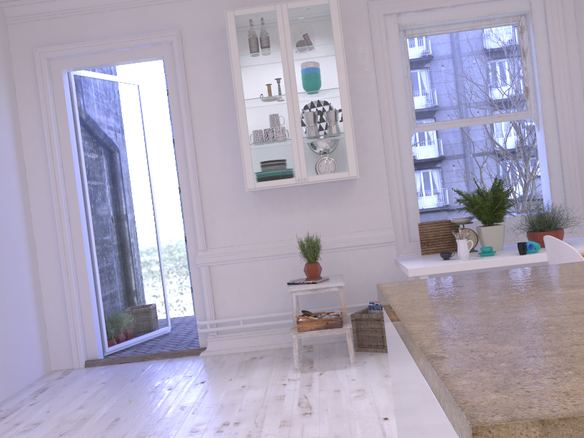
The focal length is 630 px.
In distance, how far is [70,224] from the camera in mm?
5092

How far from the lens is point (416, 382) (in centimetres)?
114

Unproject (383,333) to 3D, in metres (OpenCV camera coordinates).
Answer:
(0.63, 0.80, 4.41)

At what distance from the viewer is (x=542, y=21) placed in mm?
4868

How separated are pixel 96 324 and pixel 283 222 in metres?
1.75

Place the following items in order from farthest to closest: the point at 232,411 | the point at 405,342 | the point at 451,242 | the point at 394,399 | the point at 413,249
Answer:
the point at 413,249, the point at 451,242, the point at 232,411, the point at 394,399, the point at 405,342

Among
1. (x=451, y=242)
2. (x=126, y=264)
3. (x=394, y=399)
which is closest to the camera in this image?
(x=394, y=399)

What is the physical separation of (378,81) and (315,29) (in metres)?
0.69

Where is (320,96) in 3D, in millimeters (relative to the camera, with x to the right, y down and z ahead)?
(202, -877, 4533)

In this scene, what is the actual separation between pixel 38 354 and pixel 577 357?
15.6ft

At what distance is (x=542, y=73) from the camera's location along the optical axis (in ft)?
16.0

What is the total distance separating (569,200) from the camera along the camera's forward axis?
16.0ft

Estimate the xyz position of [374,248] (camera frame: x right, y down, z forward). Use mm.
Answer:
(644, 231, 4941)

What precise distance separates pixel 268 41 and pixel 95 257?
229 cm

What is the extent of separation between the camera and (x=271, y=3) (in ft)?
16.2

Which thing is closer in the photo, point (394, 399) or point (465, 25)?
point (394, 399)

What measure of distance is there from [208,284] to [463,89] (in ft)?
8.33

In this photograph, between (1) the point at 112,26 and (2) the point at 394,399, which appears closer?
(2) the point at 394,399

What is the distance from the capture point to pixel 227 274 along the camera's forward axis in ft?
16.4

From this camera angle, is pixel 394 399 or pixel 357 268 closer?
pixel 394 399

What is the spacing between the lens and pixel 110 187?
18.2 feet

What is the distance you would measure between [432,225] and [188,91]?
7.04 ft

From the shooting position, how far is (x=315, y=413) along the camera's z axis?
332 cm
